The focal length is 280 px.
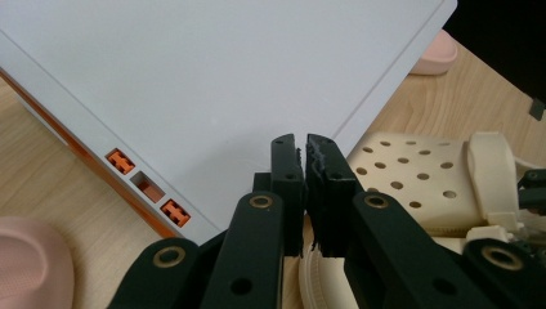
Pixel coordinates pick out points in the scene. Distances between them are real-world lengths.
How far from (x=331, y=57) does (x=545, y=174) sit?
0.701 feet

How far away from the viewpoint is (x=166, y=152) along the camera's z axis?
10.4 cm

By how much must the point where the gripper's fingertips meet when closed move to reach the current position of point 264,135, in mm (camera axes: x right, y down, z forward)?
(-13, -10, 6)

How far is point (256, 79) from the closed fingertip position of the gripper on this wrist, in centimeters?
4.3

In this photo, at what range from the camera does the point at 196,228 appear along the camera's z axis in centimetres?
9.1

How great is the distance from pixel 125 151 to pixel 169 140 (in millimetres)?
15

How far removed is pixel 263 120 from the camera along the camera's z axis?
0.395ft

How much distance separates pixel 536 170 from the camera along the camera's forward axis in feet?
0.75

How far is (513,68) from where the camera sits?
0.52 metres

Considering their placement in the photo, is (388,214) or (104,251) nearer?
(388,214)

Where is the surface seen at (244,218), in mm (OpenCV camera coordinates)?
(-7, 15, 66)

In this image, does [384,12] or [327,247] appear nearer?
[327,247]

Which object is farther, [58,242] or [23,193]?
[23,193]

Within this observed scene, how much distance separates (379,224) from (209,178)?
0.06 m

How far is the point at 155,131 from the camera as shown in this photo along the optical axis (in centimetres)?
10.6

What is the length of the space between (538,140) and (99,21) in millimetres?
582

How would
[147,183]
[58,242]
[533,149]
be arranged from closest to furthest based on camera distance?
[147,183], [58,242], [533,149]

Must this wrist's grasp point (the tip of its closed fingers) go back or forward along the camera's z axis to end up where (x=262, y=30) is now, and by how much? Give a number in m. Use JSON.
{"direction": "forward", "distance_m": 0.028}

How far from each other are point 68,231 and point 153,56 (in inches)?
7.71

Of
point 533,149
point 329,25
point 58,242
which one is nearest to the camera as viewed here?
point 329,25

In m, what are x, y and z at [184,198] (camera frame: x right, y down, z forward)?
(-0.031, 0.015, 0.098)

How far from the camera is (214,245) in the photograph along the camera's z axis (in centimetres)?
6.7

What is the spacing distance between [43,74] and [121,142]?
1.61 inches

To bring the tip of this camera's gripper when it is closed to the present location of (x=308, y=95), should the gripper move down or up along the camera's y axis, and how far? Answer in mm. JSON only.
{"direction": "up", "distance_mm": 29}

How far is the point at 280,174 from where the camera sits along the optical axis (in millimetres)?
79

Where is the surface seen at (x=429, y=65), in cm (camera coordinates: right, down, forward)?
(22.6, -13.0, 40.1)

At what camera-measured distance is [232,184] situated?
10.0 cm
